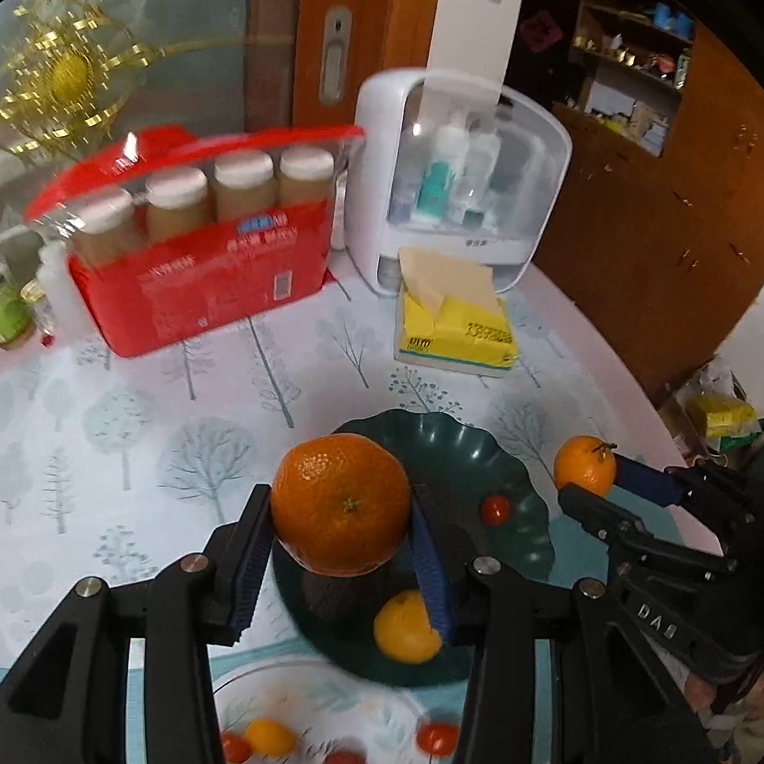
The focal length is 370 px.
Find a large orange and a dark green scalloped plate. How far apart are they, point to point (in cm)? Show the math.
Large orange: at (338, 489), depth ≈ 9.9 cm
Dark green scalloped plate: at (457, 460), depth ≈ 32.4 cm
Offset in the image plane ≈ 11.7 cm
Depth offset = 32.4 - 9.9 = 22.5 cm
Straight-line distance = √(offset in the image plane² + depth offset²) = √(11.7² + 22.5²) = 25.4 cm
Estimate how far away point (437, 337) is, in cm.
36.5
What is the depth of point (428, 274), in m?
0.364
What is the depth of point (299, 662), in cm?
22.6
